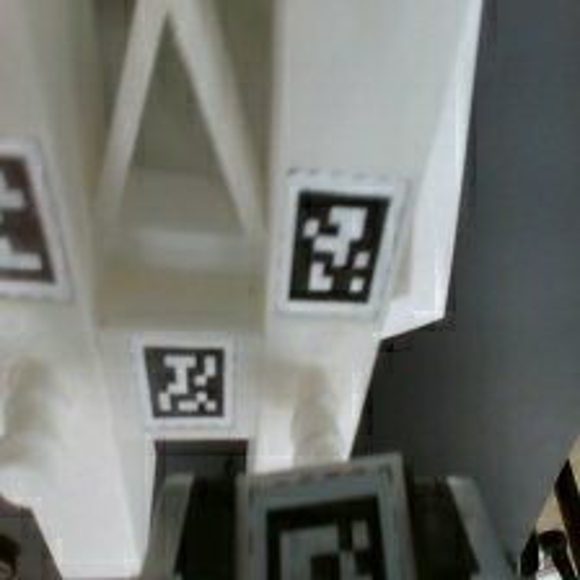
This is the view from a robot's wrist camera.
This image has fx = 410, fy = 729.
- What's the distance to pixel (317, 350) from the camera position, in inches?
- about 4.4 inches
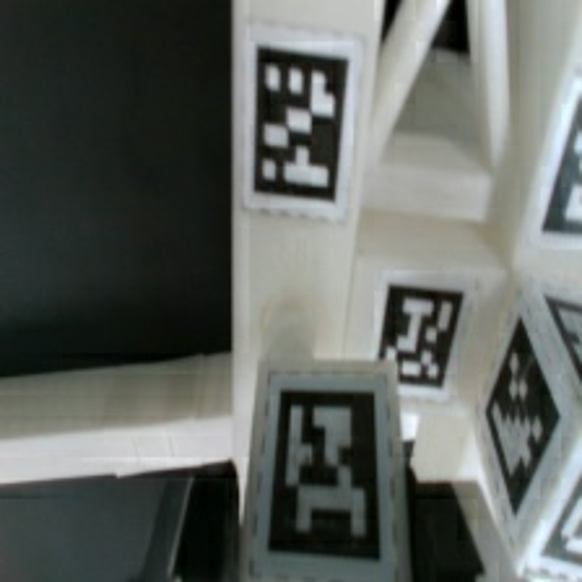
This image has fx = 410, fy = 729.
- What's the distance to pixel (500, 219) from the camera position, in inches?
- about 4.2 inches
